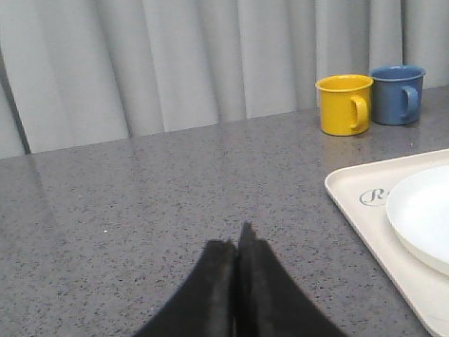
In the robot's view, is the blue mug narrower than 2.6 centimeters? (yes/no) No.
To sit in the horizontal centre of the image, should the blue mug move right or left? Left.
